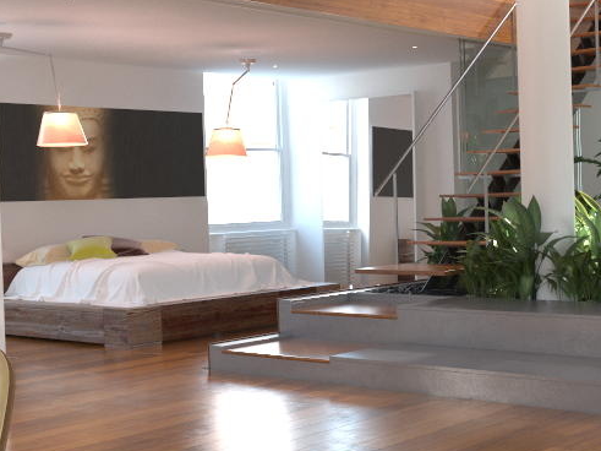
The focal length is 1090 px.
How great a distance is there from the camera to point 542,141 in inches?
253

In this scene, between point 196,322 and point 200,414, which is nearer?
point 200,414

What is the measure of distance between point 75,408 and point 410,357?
1.74 meters

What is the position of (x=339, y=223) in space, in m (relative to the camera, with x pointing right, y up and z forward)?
(0.43, 0.02, 11.78)

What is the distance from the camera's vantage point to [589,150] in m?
10.1

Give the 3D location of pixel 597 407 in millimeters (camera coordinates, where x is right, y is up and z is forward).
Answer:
(1356, -833, 4855)

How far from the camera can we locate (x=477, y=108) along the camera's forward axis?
883cm

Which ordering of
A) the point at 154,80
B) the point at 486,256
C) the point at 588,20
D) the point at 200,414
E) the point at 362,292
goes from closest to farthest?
the point at 200,414 < the point at 486,256 < the point at 362,292 < the point at 588,20 < the point at 154,80

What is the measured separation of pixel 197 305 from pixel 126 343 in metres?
0.67

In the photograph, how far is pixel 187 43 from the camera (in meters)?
9.24

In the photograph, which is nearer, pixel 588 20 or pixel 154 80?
pixel 588 20

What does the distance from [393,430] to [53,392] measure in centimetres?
227

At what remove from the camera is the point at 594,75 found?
8.80m

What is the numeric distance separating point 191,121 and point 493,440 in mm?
7253

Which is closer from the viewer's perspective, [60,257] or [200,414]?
[200,414]

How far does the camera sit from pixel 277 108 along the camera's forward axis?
12419 millimetres

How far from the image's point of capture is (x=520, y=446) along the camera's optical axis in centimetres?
432

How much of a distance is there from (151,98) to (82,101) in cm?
78

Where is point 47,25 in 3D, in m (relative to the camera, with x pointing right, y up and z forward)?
(-1.84, 1.46, 8.19)

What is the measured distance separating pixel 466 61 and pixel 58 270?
3.69 metres

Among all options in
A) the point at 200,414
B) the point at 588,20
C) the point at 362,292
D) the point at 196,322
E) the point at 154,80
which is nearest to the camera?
the point at 200,414

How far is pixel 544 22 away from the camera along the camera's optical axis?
640cm

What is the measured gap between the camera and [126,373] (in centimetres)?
676
